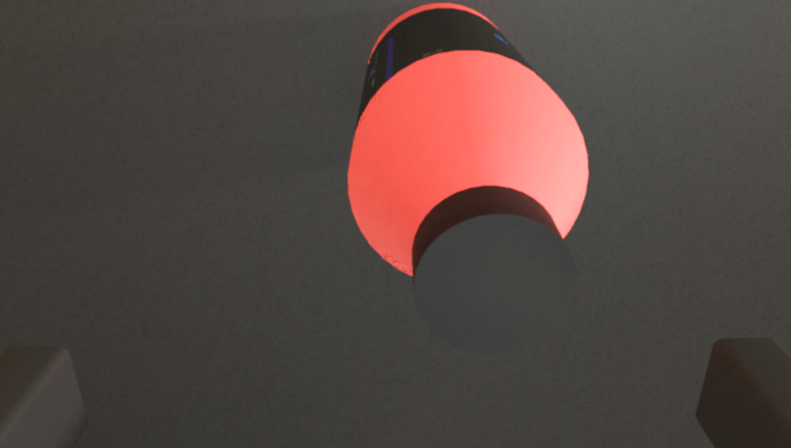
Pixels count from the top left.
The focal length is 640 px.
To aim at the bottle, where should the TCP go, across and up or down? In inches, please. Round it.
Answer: Before approaching the bottle, the arm must first move 1 inch right and 1 inch up.
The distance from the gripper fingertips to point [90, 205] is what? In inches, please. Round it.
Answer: The distance separating point [90, 205] from the fingertips is 9 inches.
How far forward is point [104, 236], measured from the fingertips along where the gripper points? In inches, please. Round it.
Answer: Only counting the approach direction, point [104, 236] is forward of the fingertip plane by 7 inches.
